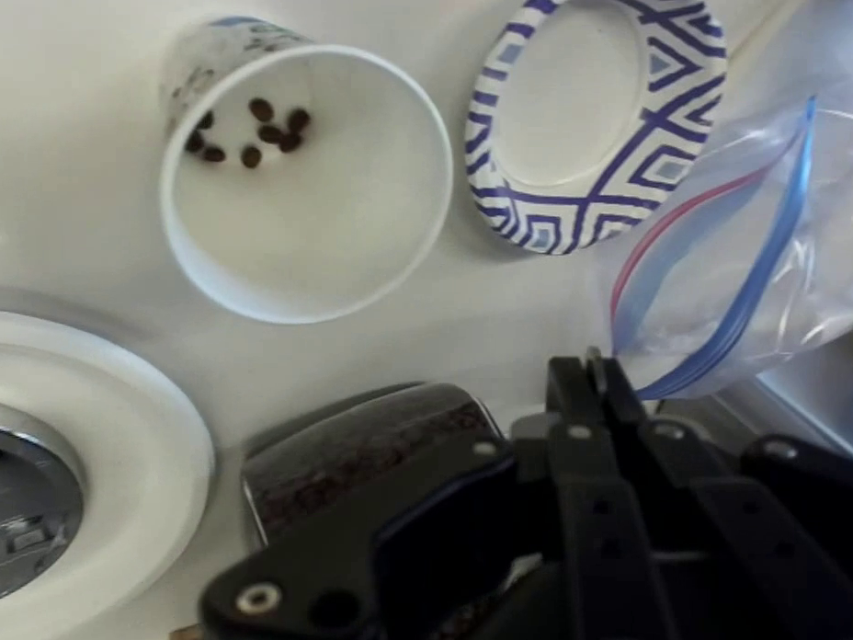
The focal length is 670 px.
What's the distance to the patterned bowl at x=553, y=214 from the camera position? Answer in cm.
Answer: 37.5 centimeters
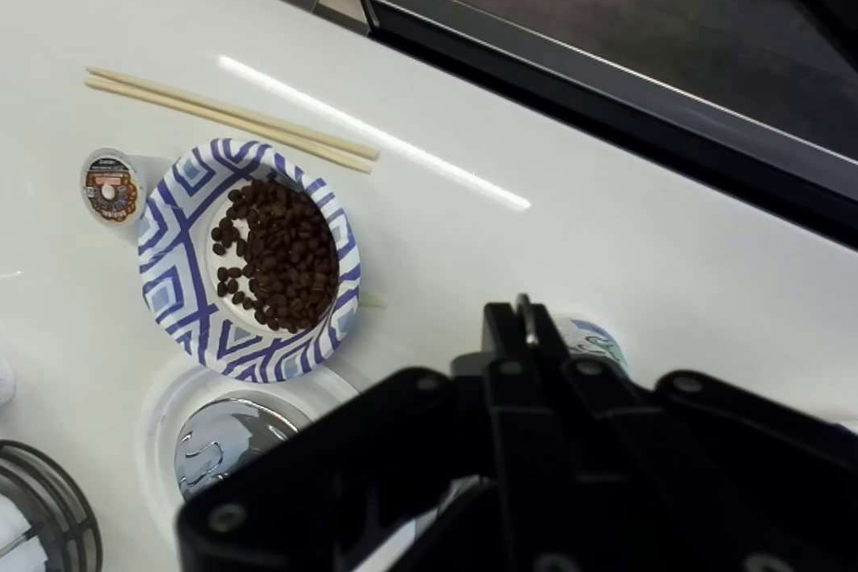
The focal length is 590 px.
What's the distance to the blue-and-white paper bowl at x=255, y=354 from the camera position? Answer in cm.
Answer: 38.8 centimeters
